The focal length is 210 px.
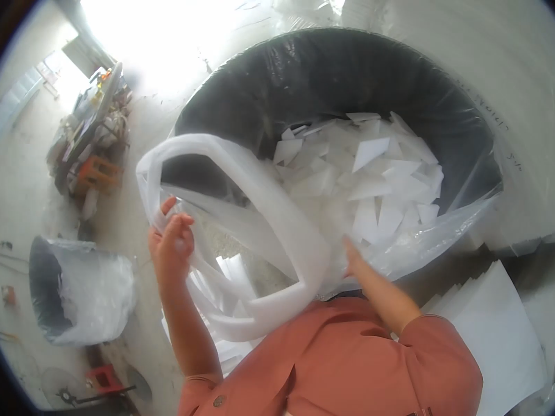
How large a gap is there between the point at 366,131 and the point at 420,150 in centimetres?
27.0

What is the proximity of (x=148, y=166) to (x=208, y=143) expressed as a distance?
0.555 feet

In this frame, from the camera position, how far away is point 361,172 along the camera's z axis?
821 millimetres

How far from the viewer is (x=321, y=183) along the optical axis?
938 millimetres

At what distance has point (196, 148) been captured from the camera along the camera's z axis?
0.469 m

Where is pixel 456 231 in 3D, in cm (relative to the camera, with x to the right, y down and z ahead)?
(53.5, 7.1, 46.9)

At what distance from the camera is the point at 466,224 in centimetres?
44.9

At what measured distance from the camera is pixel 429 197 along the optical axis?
715 millimetres

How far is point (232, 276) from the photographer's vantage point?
3.816 feet

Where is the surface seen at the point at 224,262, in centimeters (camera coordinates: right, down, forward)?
(-32.7, 33.7, 125.9)

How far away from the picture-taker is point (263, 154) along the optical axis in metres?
1.110

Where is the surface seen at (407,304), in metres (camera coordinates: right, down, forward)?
(0.283, 0.215, 0.370)

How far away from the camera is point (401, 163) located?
29.38 inches

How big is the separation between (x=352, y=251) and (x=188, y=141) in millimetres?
524

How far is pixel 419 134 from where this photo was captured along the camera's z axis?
29.17 inches
